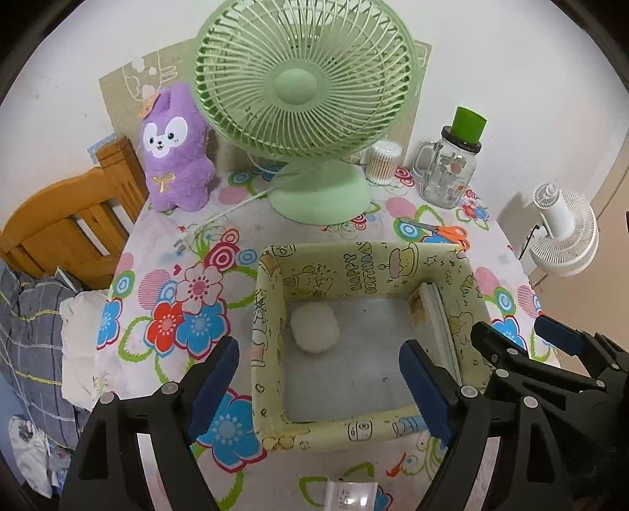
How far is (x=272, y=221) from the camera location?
1.165 feet

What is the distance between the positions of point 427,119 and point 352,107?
327mm

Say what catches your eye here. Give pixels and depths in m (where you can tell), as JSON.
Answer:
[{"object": "cotton-swab tub", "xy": [383, 163], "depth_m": 0.379}, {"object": "purple plush", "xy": [175, 149], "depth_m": 0.284}, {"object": "flat grey-blue case", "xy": [433, 307], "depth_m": 0.226}, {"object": "green cup", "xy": [468, 125], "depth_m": 0.259}, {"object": "green desk fan", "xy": [307, 98], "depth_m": 0.163}, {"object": "yellow-green patterned storage box", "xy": [275, 315]}]

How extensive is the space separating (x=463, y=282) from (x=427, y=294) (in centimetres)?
4.3

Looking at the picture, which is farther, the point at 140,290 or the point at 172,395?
the point at 140,290

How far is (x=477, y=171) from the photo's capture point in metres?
0.487

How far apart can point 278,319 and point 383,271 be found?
0.110 m

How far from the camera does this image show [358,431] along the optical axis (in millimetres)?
126

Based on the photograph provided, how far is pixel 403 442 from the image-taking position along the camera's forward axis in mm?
195

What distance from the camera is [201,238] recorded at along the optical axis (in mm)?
334

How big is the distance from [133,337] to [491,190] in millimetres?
877

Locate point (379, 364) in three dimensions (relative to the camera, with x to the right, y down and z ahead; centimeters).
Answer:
(6.6, 9.5, 23.7)

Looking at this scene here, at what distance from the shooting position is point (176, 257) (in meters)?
0.314

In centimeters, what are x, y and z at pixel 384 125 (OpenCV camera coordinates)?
(6.9, -15.5, 20.8)

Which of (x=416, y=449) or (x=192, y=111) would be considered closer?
(x=416, y=449)

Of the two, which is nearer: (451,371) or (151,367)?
(451,371)

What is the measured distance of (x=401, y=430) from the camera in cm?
12.4

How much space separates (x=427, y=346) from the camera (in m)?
0.221
